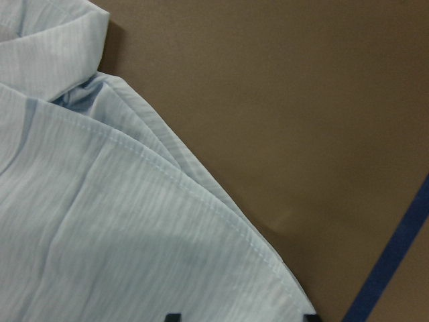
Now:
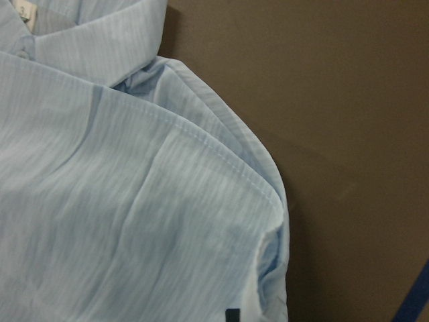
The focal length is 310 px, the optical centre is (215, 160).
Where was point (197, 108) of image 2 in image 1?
[136, 126]
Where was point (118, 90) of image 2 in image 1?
[54, 103]
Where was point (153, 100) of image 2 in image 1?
[88, 115]
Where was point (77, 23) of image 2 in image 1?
[19, 34]
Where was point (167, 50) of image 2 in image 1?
[109, 67]
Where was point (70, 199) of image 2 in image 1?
out of view
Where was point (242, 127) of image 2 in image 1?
[178, 146]
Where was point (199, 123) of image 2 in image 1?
[135, 141]
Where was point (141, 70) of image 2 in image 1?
[79, 86]
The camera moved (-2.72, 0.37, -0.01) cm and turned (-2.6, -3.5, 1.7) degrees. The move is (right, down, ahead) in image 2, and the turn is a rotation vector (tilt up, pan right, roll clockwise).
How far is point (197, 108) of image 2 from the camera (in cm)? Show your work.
In image 1: (136, 126)
Lens distortion: small
Without the rotation = (136, 126) rotated by (2.6, 3.5, -1.7) degrees = (154, 114)
Parallax in x = 154 - 197 = -43 px
Pixels from centre = 154 - 215 = -61 px
Depth = (focal length × move right - pixels from centre × move ahead) / parallax = (310 × (-2.72) - (-61) × (-0.01)) / (-43) = (-843.2 - 0.61) / (-43) = -843.81 / (-43) = 19.6 cm
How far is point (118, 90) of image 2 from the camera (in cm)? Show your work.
In image 1: (54, 103)
Lens distortion: small
Without the rotation = (54, 103) rotated by (2.6, 3.5, -1.7) degrees = (74, 95)
Parallax in x = 74 - 118 = -44 px
Pixels from centre = 74 - 215 = -141 px
Depth = (focal length × move right - pixels from centre × move ahead) / parallax = (310 × (-2.72) - (-141) × (-0.01)) / (-44) = (-843.2 - 1.41) / (-44) = -844.61 / (-44) = 19.2 cm
